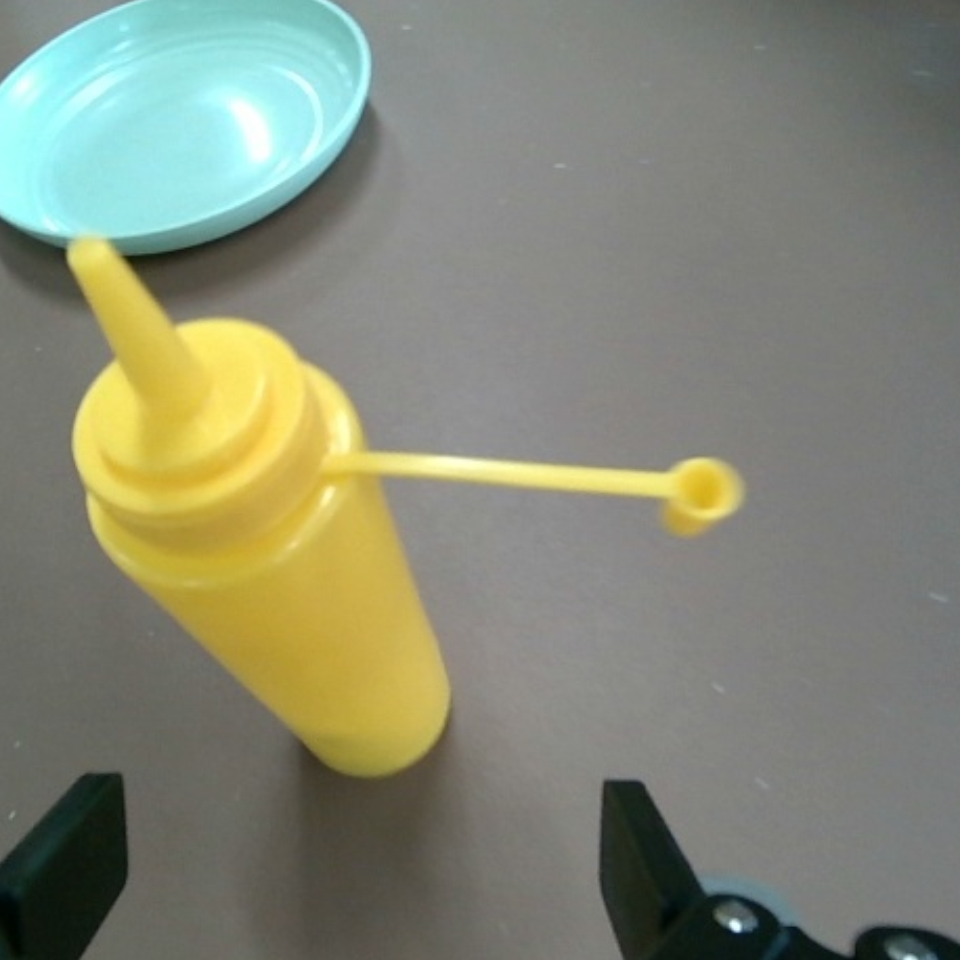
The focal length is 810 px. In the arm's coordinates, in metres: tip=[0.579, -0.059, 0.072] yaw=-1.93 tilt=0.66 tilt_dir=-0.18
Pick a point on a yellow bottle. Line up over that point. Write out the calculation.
Yellow bottle: pixel (206, 434)
Going straight down, the gripper lands at: (421, 846)
Offset right in the picture ≈ -0.009 m
Offset up in the picture ≈ 0.035 m
Picture right, in the arm's axes = (cos(yaw), sin(yaw)) = (cos(-1.93), sin(-1.93)) = (-0.352, -0.936)
Picture up, in the arm's axes = (-sin(yaw), cos(yaw)) = (0.936, -0.352)
Move = offset right × picture right + offset up × picture up = -0.009 × (-0.352, -0.936) + 0.035 × (0.936, -0.352) = (0.036, -0.004) m
Target = tip + move = (0.579, -0.059) + (0.036, -0.004) = (0.615, -0.063) m
Length of the move = √(0.036² + (-0.004)²) = 0.036 m
Lined up before moving (within 0.02 m)? 0.036 ≥ 0.02, so no
